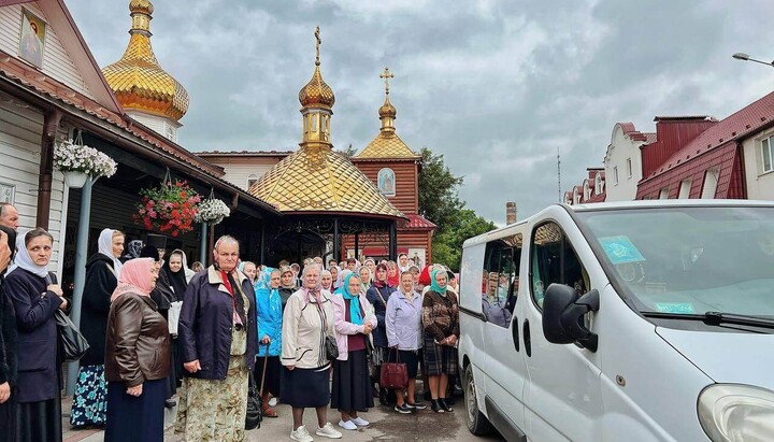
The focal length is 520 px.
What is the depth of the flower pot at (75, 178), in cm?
682.4
